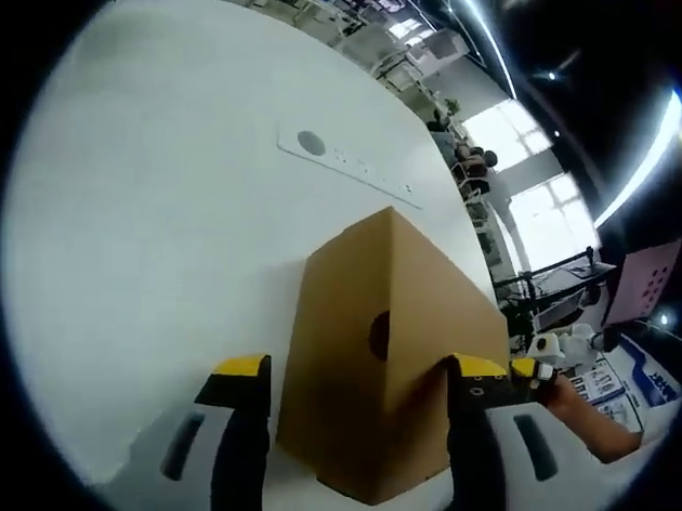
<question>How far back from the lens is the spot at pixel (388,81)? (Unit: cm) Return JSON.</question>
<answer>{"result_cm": 312.9}</answer>
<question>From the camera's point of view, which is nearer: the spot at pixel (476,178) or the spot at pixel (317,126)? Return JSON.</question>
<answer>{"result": "spot at pixel (317,126)"}</answer>
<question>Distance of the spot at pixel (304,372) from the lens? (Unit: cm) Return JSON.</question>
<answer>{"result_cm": 12.2}</answer>
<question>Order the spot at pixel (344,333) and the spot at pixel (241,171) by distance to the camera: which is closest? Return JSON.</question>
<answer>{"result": "spot at pixel (344,333)"}</answer>
